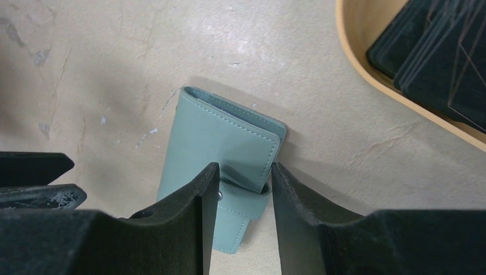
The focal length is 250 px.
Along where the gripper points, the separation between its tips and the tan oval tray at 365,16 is 40 millimeters.
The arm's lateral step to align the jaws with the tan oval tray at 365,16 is 58 millimeters right.
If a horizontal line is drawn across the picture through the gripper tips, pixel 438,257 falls below it.
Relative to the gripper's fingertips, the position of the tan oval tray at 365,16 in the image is higher.
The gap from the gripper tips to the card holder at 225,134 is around 23 millimeters.
